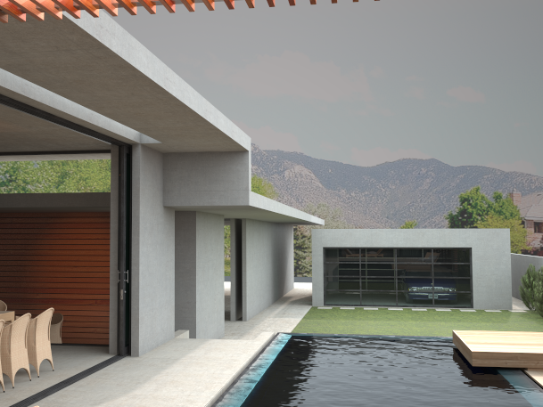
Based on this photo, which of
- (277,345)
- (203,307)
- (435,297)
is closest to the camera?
(277,345)

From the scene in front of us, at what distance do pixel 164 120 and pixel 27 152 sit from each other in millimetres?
4394

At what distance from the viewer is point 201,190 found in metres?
13.4

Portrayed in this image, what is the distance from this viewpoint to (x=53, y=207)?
1376 cm

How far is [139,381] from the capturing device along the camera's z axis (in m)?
9.92

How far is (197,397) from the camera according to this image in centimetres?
901

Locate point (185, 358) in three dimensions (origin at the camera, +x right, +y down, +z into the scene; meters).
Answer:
(-1.30, 2.33, 11.85)

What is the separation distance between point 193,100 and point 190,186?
461 cm

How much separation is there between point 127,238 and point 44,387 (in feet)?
11.1

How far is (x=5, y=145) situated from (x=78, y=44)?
6.96 meters

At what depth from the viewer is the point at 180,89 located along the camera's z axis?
8.29 m

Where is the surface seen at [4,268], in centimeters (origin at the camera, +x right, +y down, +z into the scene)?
(-586, 144, 1694)

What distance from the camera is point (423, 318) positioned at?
24.7 metres

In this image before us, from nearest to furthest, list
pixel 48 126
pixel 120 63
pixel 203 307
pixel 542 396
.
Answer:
pixel 120 63
pixel 542 396
pixel 48 126
pixel 203 307

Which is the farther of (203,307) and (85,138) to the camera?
(203,307)

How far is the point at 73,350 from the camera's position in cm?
1233

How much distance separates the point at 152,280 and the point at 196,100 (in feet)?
14.9

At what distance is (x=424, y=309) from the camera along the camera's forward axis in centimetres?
2780

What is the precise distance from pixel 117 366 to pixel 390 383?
3.77 metres

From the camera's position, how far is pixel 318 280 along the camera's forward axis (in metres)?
28.8

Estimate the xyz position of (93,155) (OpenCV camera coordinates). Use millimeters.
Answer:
(-3174, -856, 13794)

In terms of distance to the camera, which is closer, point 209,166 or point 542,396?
point 542,396

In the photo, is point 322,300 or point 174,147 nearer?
point 174,147
